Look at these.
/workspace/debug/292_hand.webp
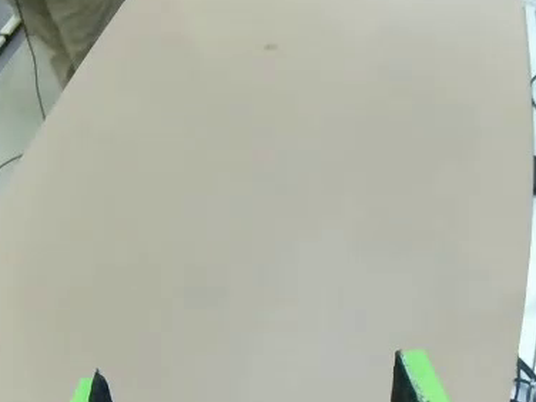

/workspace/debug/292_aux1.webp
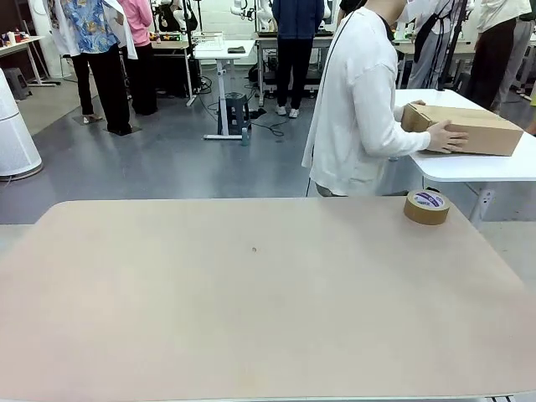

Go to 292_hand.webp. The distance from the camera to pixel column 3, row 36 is 1991 mm.
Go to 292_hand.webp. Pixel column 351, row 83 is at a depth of 634 mm.
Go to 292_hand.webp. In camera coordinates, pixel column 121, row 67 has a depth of 651 mm.
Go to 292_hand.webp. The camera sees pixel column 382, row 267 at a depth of 513 mm.
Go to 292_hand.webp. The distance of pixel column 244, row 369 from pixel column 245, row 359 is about 10 mm.
